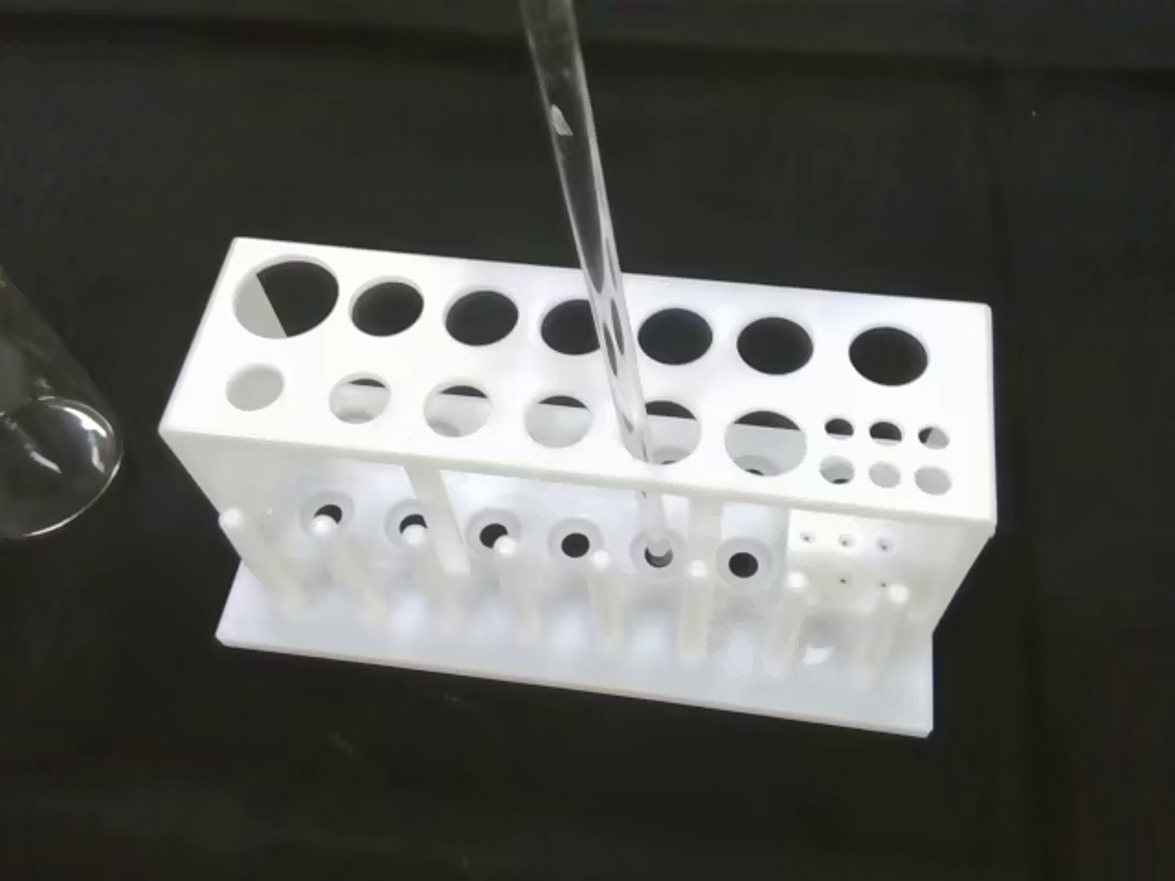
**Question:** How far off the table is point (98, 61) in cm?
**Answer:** 0.0

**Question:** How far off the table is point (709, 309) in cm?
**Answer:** 8.8

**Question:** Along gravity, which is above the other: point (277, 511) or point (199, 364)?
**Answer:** point (199, 364)

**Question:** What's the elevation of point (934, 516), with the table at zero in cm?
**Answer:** 8.9

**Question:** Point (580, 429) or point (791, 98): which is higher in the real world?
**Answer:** point (580, 429)

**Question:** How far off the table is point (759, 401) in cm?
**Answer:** 8.9

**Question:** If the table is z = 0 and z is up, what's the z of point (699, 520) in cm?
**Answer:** 7.0

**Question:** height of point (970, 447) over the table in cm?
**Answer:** 8.9

